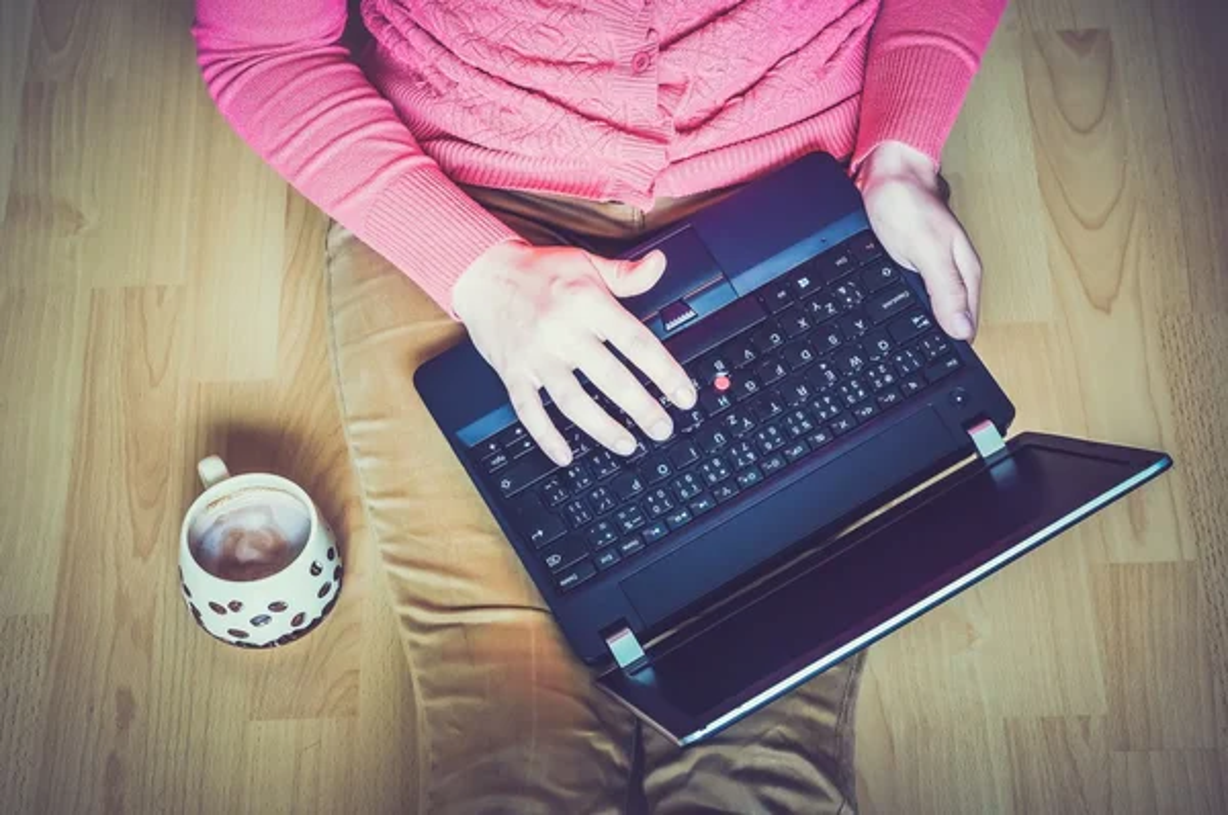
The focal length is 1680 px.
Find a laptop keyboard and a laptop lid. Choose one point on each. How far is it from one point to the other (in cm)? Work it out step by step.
Laptop keyboard: pixel (737, 416), depth ≈ 88.2 cm
Laptop lid: pixel (876, 582), depth ≈ 83.6 cm
Offset across the image ≈ 10.5 cm
Depth offset = 88.2 − 83.6 = 4.6 cm
Straight-line distance = √(offset across the image² + depth offset²) = √(10.5² + 4.6²) = 11.5 cm
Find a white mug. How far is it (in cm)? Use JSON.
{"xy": [256, 580], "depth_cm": 97.6}
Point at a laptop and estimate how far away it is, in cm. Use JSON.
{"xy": [772, 467], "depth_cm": 88.1}
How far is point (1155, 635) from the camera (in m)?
1.089
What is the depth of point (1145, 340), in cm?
115.2
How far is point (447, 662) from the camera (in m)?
0.948
